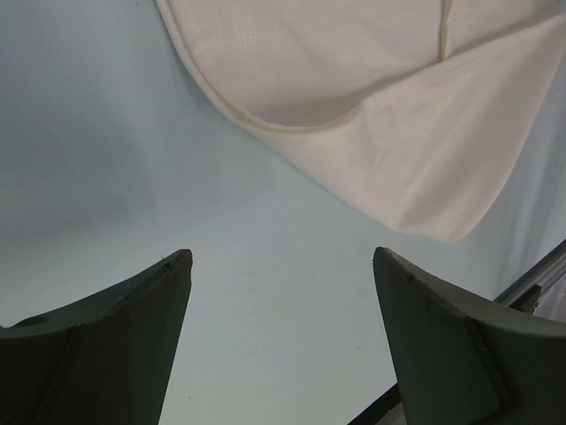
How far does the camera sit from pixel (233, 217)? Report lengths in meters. Approximately 0.193 m.
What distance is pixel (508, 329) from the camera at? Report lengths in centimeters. Roughly 6.4 cm from the viewpoint.
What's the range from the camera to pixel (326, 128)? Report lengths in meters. That's 0.208 m.
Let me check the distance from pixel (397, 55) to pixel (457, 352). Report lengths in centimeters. Approximately 20.0 cm.
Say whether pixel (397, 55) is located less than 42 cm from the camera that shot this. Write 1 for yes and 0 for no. 1
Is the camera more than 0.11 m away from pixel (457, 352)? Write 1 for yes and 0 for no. 0
